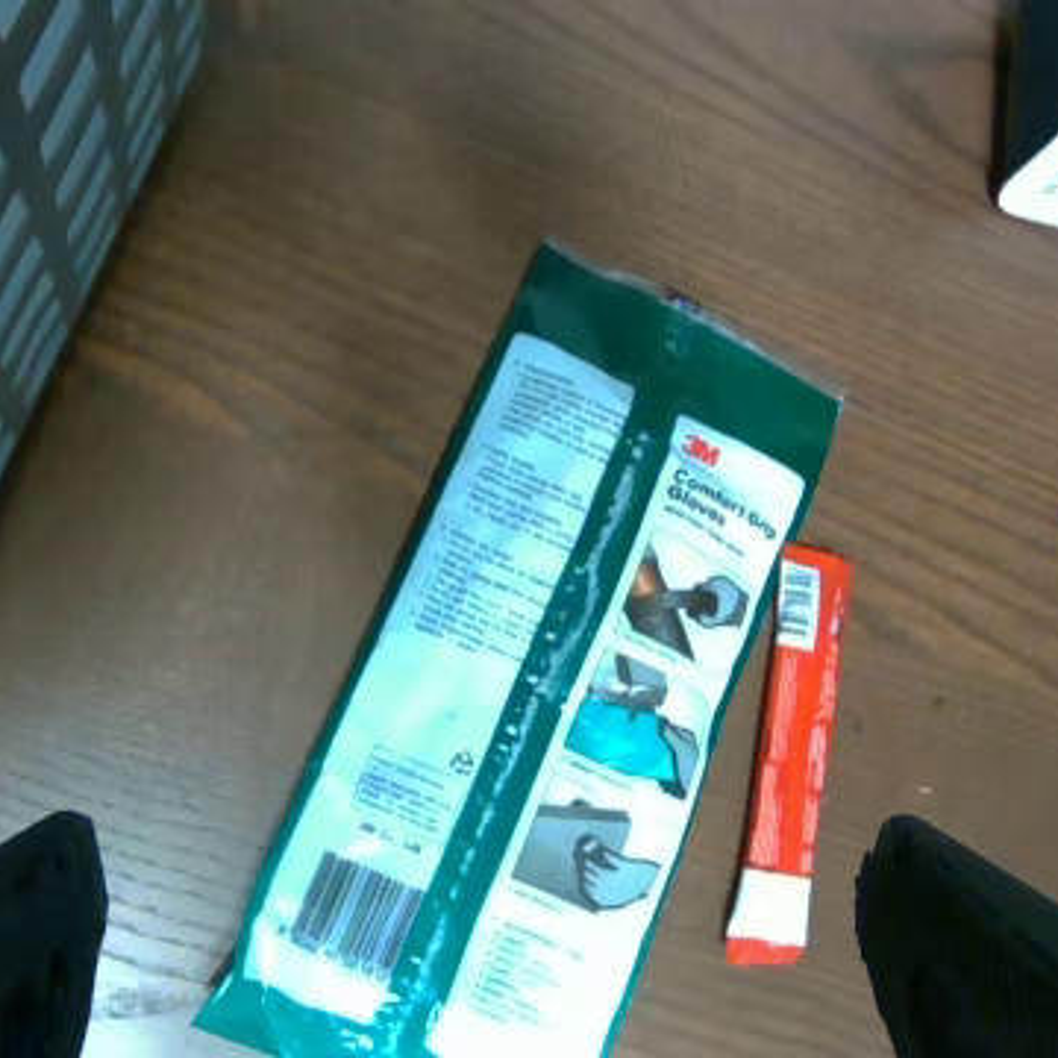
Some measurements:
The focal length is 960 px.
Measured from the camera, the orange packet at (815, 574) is 373 mm away.
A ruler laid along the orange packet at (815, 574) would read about 156 mm.
